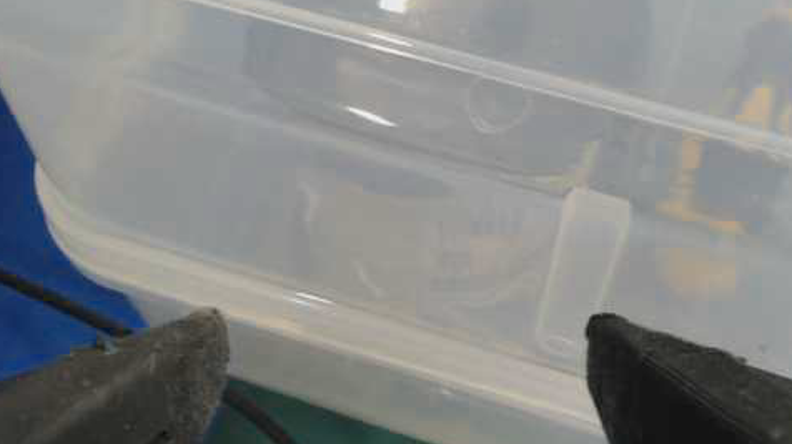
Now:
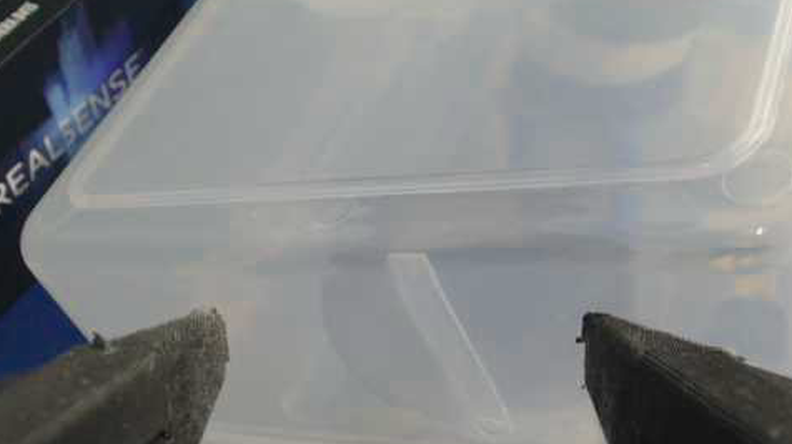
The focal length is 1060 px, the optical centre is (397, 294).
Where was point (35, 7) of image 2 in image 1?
out of view
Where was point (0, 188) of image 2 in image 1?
out of view
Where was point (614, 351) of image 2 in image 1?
on the gripper
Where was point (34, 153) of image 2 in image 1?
out of view
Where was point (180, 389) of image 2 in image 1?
on the gripper
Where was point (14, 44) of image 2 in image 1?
out of view
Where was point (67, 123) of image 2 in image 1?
out of view
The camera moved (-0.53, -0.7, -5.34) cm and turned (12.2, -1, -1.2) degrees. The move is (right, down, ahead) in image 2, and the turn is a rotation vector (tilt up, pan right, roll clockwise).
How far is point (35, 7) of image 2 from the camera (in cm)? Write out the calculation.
Match in image 1: out of view, so can't triangulate
Depth ≈ 34.3 cm
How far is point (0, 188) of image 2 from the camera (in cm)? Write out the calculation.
Match in image 1: out of view, so can't triangulate
Depth ≈ 34.9 cm
